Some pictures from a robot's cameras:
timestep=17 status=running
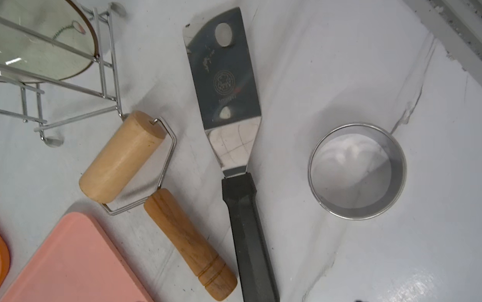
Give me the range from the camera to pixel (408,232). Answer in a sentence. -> Seen from the camera, pixel (408,232) lies at a depth of 8.1 inches.
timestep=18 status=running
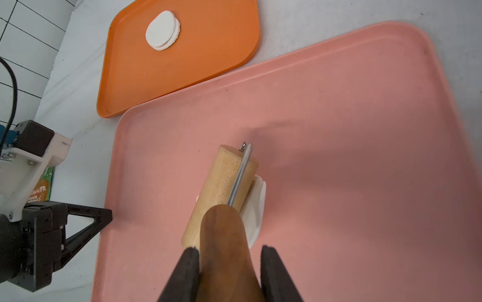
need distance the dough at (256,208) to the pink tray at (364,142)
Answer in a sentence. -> The Euclidean distance from the dough at (256,208) to the pink tray at (364,142) measures 4.2 inches.
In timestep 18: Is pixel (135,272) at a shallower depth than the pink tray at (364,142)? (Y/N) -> N
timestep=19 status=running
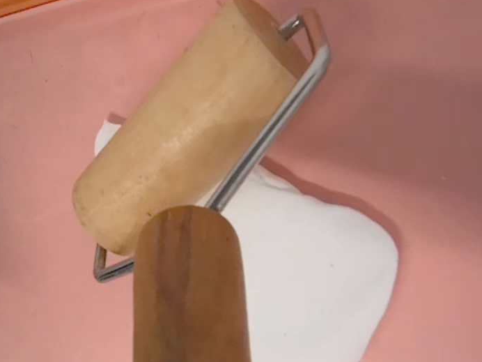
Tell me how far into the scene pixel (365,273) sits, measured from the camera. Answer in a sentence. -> The depth of pixel (365,273) is 7.0 inches.
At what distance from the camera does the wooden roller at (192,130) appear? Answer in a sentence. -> From the lens, the wooden roller at (192,130) is about 5.7 inches away.
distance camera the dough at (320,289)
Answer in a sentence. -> The depth of the dough at (320,289) is 7.2 inches.
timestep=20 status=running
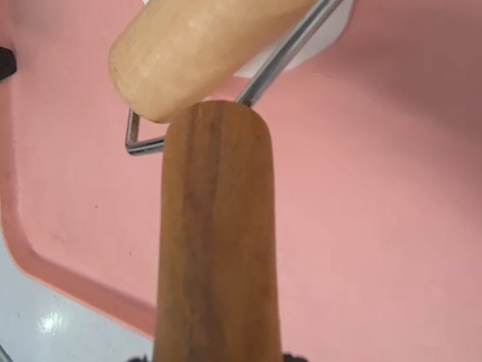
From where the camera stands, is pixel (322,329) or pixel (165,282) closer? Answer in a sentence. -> Of pixel (322,329) and pixel (165,282), the lower depth value goes to pixel (165,282).
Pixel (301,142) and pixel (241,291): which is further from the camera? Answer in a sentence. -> Of the two, pixel (301,142) and pixel (241,291), the farther is pixel (301,142).
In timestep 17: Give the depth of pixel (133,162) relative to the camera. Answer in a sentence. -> Seen from the camera, pixel (133,162) lies at a depth of 10.3 inches.
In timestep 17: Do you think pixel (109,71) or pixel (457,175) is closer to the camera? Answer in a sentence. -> Of pixel (109,71) and pixel (457,175), nearest the camera position is pixel (457,175).
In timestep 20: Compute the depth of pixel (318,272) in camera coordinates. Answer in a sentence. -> Pixel (318,272) is at a depth of 6.8 inches.
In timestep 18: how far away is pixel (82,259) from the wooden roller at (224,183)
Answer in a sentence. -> The real-world distance between the wooden roller at (224,183) and pixel (82,259) is approximately 11.1 inches.
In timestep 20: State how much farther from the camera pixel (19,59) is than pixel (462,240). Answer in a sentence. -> The range offset of pixel (19,59) beyond pixel (462,240) is 5.3 inches.
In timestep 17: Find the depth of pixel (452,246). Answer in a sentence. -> Looking through the camera, pixel (452,246) is about 7.7 inches away.
